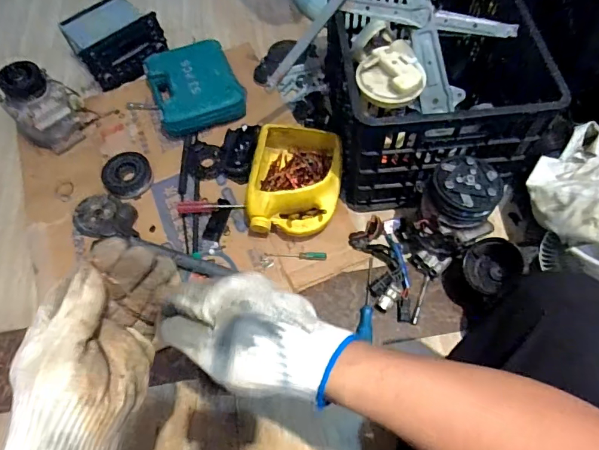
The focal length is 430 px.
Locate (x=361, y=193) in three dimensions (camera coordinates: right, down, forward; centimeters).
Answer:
(12.6, -6.4, 87.9)

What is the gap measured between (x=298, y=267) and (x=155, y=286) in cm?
51.7

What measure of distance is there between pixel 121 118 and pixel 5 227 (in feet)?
1.204

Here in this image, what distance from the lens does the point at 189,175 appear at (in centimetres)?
97.8

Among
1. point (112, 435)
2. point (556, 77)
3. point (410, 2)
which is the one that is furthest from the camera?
point (410, 2)

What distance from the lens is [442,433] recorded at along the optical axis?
0.884 feet

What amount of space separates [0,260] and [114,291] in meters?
0.782

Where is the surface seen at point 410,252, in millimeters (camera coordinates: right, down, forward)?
(223, 55, 871)

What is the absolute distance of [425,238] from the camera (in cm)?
80.0

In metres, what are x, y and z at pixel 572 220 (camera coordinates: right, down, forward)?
(0.451, -0.007, 0.715)

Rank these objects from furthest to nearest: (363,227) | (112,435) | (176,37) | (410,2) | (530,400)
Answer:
1. (176,37)
2. (363,227)
3. (410,2)
4. (112,435)
5. (530,400)

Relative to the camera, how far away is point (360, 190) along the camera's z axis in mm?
876

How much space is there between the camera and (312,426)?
28.60 inches

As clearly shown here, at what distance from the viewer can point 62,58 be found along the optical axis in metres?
1.258

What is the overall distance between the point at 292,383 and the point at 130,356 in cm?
13.3

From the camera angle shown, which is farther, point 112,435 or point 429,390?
point 112,435

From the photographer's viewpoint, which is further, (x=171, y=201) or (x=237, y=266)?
(x=171, y=201)

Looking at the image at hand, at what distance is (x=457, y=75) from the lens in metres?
1.015

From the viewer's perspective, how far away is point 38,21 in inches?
51.84

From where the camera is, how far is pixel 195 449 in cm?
72.3

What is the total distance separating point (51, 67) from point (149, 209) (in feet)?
2.141

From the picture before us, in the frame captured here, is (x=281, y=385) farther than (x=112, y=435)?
No

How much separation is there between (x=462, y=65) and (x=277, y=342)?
0.929 metres
